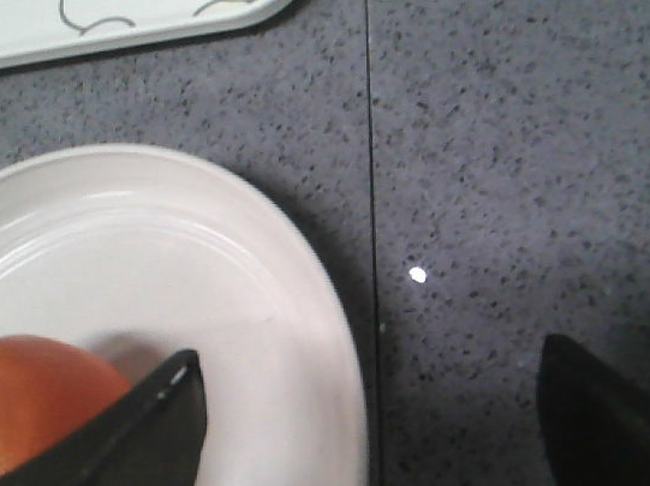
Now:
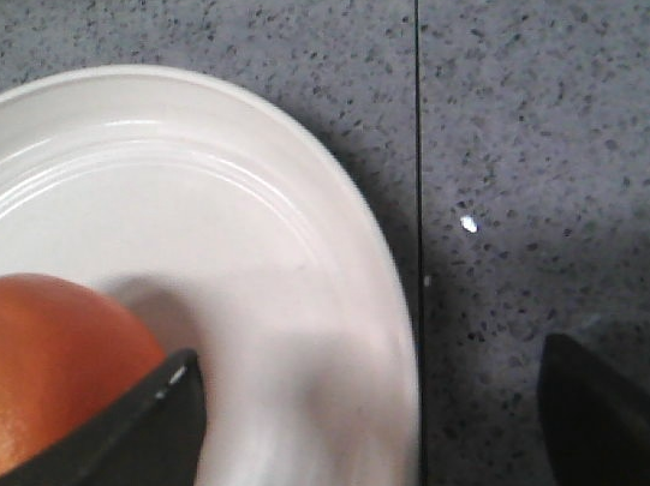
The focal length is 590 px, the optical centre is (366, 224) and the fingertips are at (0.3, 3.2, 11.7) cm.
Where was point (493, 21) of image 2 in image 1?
[435, 94]
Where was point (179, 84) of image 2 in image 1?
[154, 160]
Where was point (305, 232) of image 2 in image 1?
[270, 286]
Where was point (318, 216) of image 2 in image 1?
[281, 272]
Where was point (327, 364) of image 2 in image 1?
[292, 406]
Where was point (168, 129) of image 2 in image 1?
[147, 198]
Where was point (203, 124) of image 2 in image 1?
[177, 193]
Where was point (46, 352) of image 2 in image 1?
[36, 403]
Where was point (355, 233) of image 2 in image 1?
[312, 285]
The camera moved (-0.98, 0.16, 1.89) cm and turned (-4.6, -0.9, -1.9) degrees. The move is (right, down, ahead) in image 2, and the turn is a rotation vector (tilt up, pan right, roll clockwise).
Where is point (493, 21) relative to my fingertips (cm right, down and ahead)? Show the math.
Same point in image 1: (435, 94)
Lens distortion: small
With the camera's turn undone = (435, 94) rotated by (4.6, 0.9, 1.9) degrees = (451, 46)
Shift in x = 451 - 493 = -42 px
Pixels from centre = 451 - 366 = 85 px
Depth = (focal length * move right - pixels from centre * move ahead) / shift = (590 * (-0.98) - 85 * 1.89) / (-42) = (-578.2 - 160.65) / (-42) = -738.85 / (-42) = 17.6 cm
Right of the camera = (x - centre x) * depth / focal length = (493 - 366) * 17.6 / 590 = 3.8 cm
Down from the camera = (y - centre y) * depth / focal length = (21 - 224) * 17.6 / 590 = -6.1 cm
From the fingertips = (right, down, depth) - fingertips = (3.8, -6.1, 17.6) - (0.3, 3.2, 11.7) = (3.5, -9.3, 5.9) cm
Would closing now pinch that exact spot? no
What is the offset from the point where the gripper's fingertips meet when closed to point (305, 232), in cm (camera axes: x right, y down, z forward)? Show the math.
Same point in image 1: (270, 286)
Lens distortion: small
With the camera's turn undone = (270, 286) rotated by (4.6, 0.9, 1.9) degrees = (279, 235)
Shift in x = 279 - 305 = -26 px
Pixels from centre = 279 - 366 = -87 px
Depth = (focal length * move right - pixels from centre * move ahead) / shift = (590 * (-0.98) - (-87) * 1.89) / (-26) = (-578.2 - (-164.43)) / (-26) = -413.77 / (-26) = 15.9 cm
Right of the camera = (x - centre x) * depth / focal length = (305 - 366) * 15.9 / 590 = -1.6 cm
Down from the camera = (y - centre y) * depth / focal length = (232 - 224) * 15.9 / 590 = 0.2 cm
From the fingertips = (right, down, depth) - fingertips = (-1.6, 0.2, 15.9) - (0.3, 3.2, 11.7) = (-1.9, -3.0, 4.2) cm
Would closing now pinch that exact spot? no
